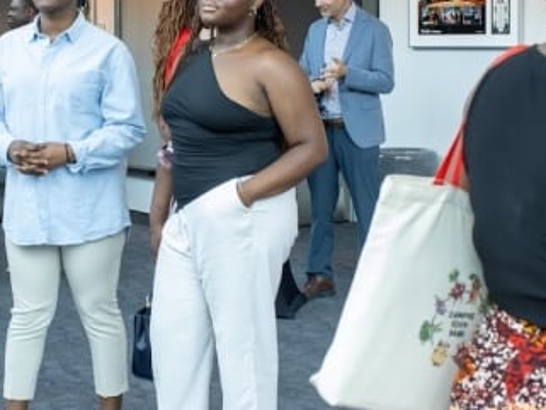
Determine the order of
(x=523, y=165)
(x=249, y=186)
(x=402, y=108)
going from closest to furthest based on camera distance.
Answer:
(x=523, y=165) < (x=249, y=186) < (x=402, y=108)

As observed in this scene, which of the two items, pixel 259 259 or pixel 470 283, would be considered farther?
pixel 259 259

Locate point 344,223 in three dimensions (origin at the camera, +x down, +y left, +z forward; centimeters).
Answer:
(15, -58, 1150)

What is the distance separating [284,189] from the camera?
14.5 feet

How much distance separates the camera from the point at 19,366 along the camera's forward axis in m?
4.95

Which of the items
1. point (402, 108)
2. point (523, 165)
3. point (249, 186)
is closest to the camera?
point (523, 165)

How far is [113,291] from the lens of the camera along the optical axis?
5.08 m

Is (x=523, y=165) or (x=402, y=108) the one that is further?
(x=402, y=108)

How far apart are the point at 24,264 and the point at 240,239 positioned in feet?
3.11

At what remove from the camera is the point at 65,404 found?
19.2ft

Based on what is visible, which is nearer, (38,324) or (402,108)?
(38,324)

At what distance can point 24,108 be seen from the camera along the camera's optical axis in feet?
16.1

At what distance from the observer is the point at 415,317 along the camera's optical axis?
211 cm

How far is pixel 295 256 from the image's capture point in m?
9.81

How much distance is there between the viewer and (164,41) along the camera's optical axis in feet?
24.1

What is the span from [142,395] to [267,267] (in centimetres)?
174

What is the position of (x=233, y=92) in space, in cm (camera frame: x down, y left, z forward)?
(-36, 12, 440)

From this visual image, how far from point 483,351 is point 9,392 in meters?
3.27

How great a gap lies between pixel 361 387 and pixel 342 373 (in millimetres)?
35

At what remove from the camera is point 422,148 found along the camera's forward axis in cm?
1038

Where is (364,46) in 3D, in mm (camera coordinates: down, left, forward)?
(-965, -558, 8471)

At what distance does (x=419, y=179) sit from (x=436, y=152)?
830 cm

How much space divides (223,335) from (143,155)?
29.7 feet
